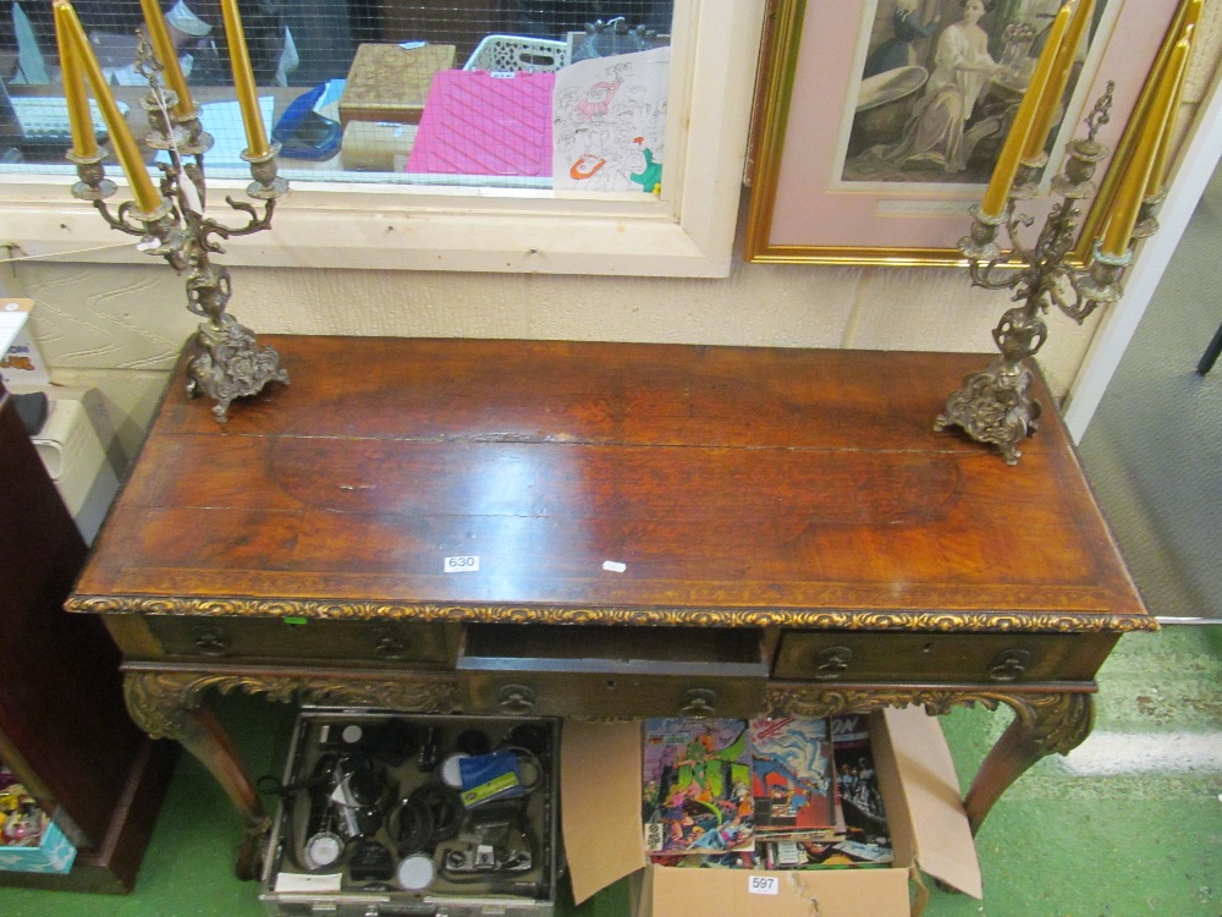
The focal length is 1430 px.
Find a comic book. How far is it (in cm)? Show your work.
Location: (697, 786)
Edge pixels: (693, 719), (700, 852)
Size in the image = √((700 - 693)² + (852 - 719)²) = 133 px
Real size ≈ 20.7 cm
Distance from the camera = focal length × real size / size in the image = 1430 × 20.7 / 133 = 222.6 cm
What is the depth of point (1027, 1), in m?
1.826
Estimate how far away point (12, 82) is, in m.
1.977
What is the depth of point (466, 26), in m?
1.945
